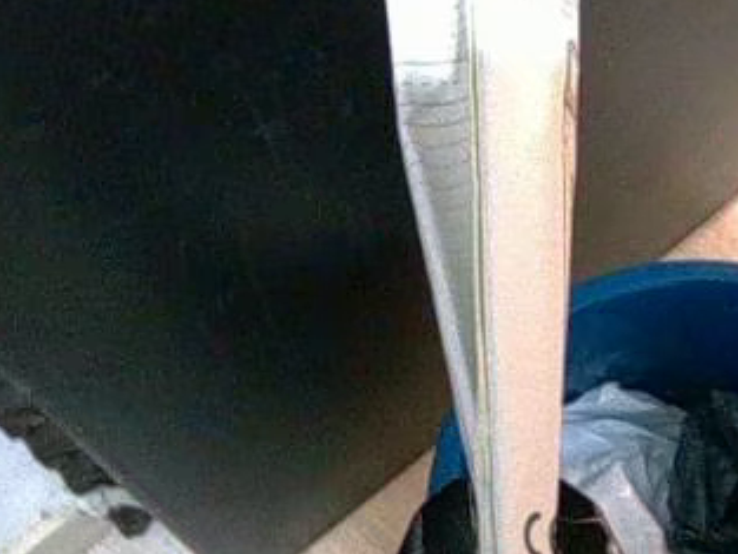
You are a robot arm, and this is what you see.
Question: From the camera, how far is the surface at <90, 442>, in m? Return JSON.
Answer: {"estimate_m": 0.384}

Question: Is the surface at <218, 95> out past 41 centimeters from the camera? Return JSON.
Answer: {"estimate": false}

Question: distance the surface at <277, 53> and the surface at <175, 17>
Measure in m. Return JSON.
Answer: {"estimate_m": 0.043}

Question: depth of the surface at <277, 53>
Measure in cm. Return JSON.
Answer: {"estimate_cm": 29.2}

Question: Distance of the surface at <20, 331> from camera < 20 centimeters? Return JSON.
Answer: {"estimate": false}

